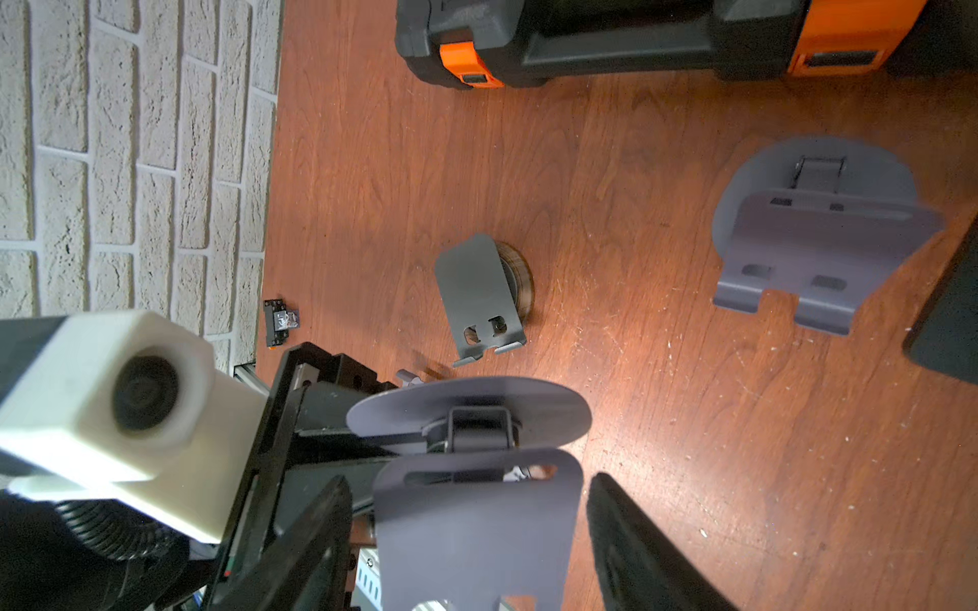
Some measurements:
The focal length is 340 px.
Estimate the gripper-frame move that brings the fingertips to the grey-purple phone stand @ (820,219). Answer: right 142 mm, up 53 mm, forward 78 mm
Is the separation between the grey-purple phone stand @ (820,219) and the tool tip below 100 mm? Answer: no
